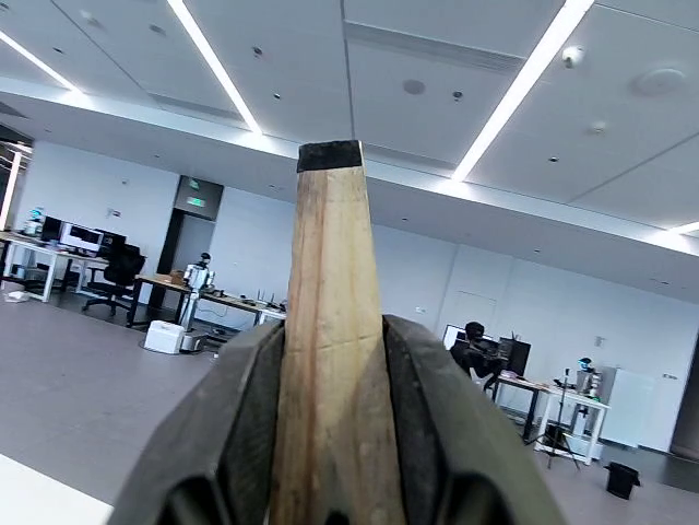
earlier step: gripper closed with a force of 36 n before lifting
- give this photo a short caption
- robot's-eye view of a bright office lab
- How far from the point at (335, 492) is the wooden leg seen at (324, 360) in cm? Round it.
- About 3 cm.
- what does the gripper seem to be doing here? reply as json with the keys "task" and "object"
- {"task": "holding up an object", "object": "wooden piece with a black end"}
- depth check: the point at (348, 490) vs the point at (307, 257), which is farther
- The point at (307, 257).
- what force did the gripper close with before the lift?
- it closed with a force of 36 n.
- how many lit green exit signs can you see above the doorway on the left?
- there's one green exit sign above that doorway.
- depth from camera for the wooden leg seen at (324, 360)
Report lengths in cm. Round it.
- About 8 cm.
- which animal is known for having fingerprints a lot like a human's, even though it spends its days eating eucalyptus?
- that's the koala.
